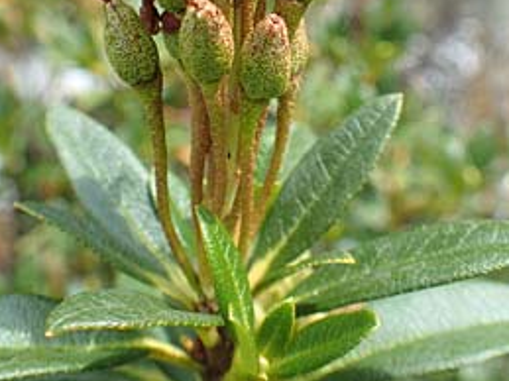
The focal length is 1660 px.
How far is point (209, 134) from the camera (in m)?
0.111
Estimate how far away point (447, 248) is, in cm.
11.2
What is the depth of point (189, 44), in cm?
10.4
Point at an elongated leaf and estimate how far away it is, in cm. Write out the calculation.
Position in the image: (325, 183)
Endpoints: (258, 272), (395, 95)
Size in the image = sqrt((395 - 258)^2 + (272 - 95)^2) = 224 px
Physical size: about 1.6 cm
Distance from the camera = focal length * physical size / size in the image = 1660 * 1.6 / 224 = 11.9 cm
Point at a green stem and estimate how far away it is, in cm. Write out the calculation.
Position in the image: (162, 173)
Endpoints: (150, 83), (191, 285)
Size in the image = sqrt((191 - 150)^2 + (285 - 83)^2) = 206 px
Physical size: about 1.4 cm
Distance from the camera = focal length * physical size / size in the image = 1660 * 1.4 / 206 = 11.3 cm
